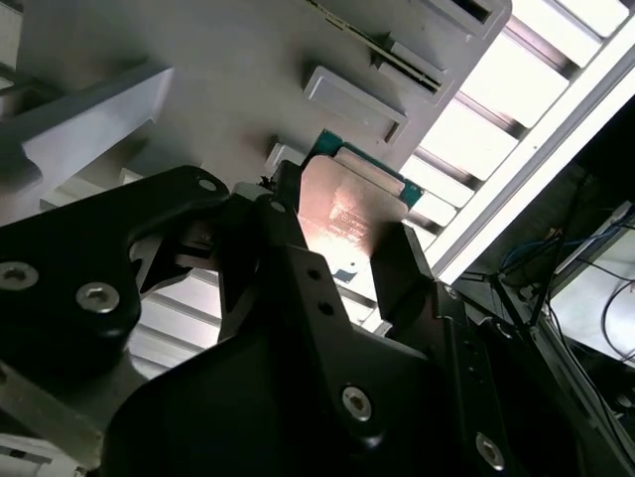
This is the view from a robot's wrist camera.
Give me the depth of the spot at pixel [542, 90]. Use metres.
0.222 m

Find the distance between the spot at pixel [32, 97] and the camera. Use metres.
0.209 m

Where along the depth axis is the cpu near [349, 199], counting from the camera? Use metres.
0.144 m

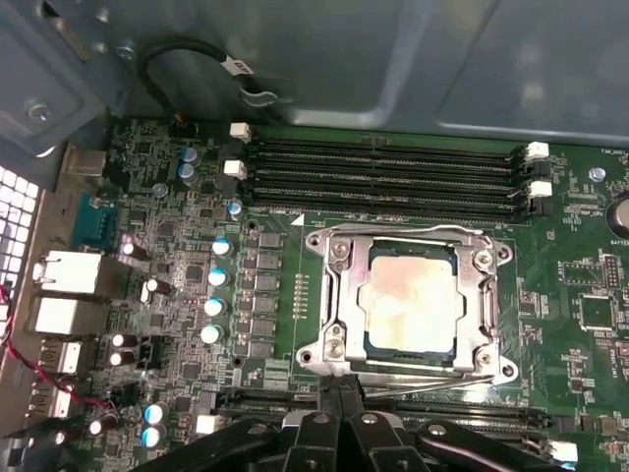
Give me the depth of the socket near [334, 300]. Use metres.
0.183 m

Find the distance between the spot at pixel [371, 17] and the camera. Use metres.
0.141 m

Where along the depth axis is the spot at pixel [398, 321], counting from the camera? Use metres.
0.178 m

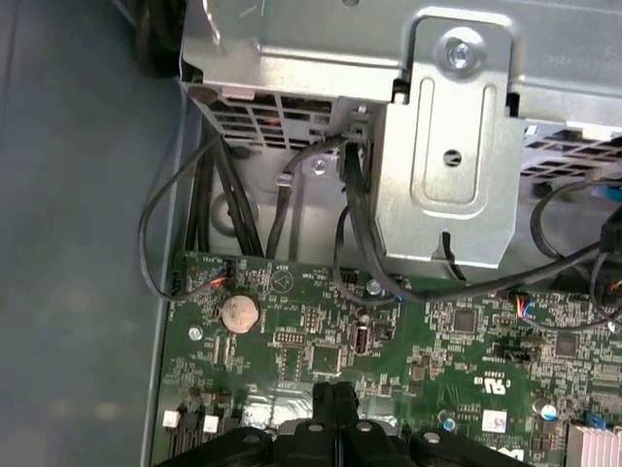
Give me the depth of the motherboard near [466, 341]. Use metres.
0.211 m

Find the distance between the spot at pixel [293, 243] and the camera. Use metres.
0.225 m

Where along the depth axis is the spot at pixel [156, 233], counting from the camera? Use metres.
0.189 m

